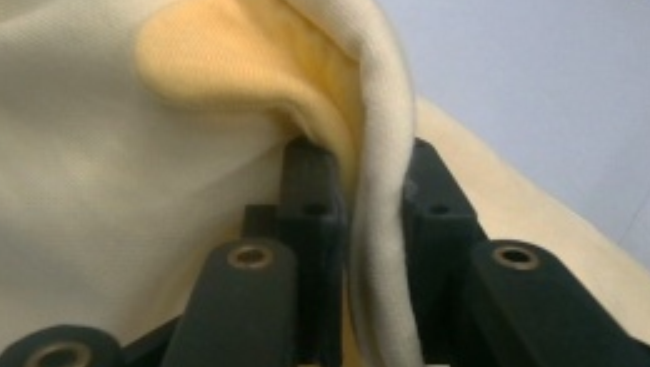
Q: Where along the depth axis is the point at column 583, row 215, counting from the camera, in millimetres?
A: I'd estimate 272 millimetres.
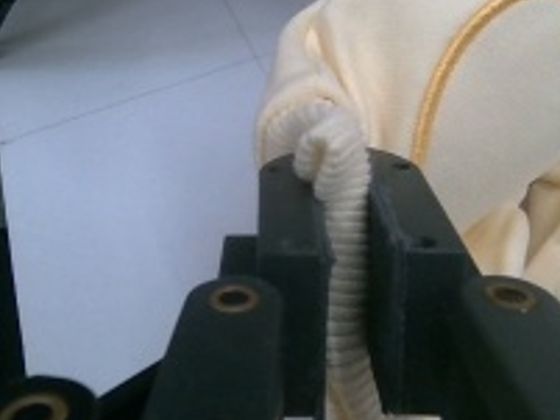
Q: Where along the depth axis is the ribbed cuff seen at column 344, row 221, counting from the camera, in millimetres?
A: I'd estimate 96 millimetres.
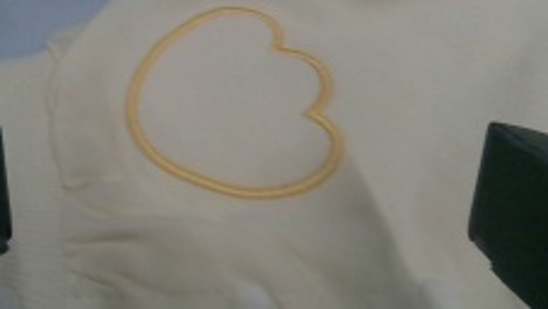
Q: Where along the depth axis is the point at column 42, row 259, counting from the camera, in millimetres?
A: I'd estimate 130 millimetres.
